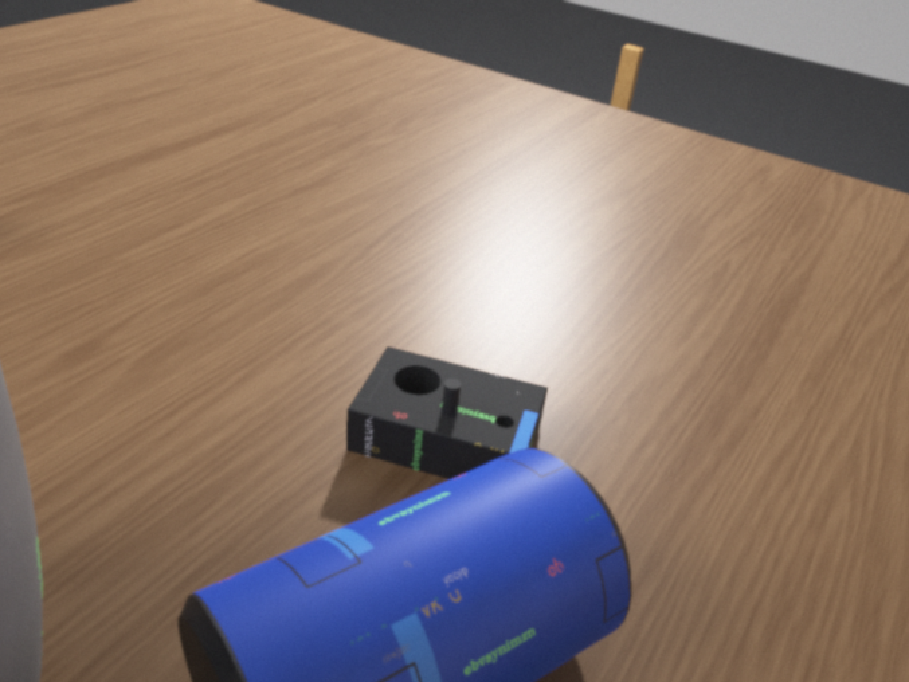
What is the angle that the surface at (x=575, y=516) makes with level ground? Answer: 22°.
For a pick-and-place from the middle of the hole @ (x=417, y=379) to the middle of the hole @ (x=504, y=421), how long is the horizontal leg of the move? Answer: 0.043 meters.
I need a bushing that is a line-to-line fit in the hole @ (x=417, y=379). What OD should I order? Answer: 0.020 meters.
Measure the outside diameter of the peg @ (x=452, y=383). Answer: 0.007 meters.
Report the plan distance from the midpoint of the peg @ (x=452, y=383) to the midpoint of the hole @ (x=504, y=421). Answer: 0.023 meters.
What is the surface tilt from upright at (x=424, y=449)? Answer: 0°.
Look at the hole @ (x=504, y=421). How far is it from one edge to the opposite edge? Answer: 0.008 meters.
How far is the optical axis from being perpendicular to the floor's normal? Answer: 36°.
